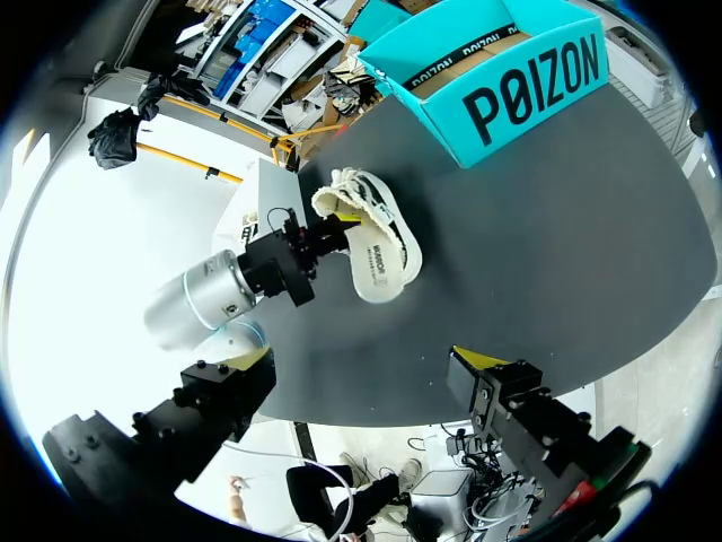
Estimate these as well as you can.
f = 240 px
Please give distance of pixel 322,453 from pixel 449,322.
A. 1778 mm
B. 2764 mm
A. 1778 mm
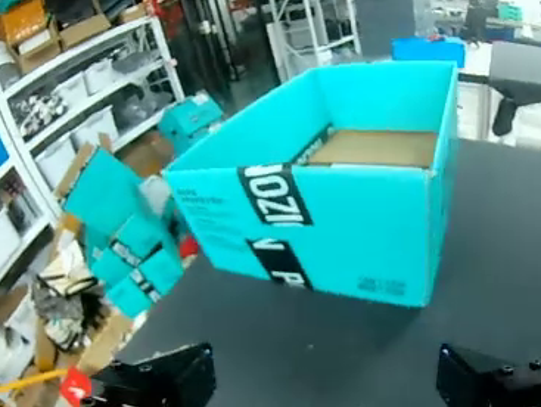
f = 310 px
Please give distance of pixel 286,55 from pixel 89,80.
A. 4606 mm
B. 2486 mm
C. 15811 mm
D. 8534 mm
B. 2486 mm
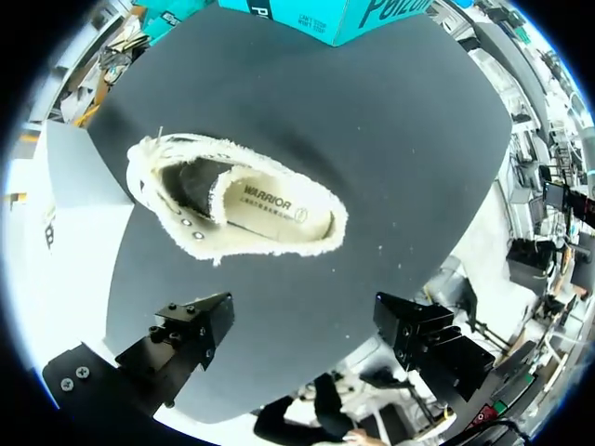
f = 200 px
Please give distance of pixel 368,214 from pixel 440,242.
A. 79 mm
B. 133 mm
B. 133 mm
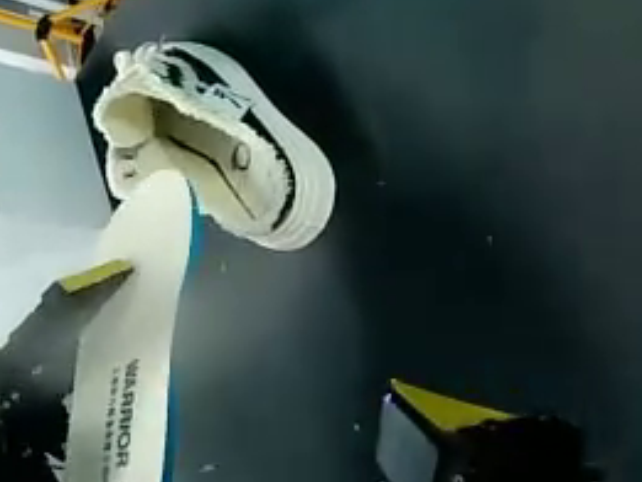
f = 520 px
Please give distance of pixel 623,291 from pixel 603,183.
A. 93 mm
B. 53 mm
B. 53 mm
